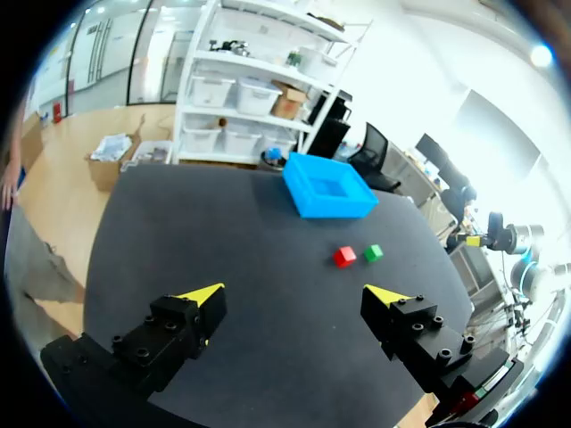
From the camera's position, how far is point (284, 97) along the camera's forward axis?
3.941 feet

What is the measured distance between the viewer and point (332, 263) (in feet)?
1.21

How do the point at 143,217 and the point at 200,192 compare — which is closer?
the point at 143,217

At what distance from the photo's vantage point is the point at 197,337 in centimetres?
6.3

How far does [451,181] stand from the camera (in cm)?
211.7

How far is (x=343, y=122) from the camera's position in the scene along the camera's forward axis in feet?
5.39

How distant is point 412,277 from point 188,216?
22.87 inches

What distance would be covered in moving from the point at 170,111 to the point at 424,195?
4164mm

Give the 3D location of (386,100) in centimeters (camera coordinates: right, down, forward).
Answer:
(128.3, -162.5, 198.9)

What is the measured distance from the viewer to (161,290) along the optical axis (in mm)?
198

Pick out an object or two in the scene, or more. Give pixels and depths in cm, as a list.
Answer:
- red cube [343,257]: 35.6 cm

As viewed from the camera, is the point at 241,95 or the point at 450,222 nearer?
the point at 241,95

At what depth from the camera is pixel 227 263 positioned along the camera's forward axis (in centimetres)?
27.5

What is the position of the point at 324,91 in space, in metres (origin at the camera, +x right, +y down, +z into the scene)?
(0.309, -1.279, 1.571)

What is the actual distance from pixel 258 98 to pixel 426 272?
1.36 m

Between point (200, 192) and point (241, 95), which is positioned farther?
point (241, 95)

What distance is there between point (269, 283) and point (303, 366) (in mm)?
144

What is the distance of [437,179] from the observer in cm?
201.8
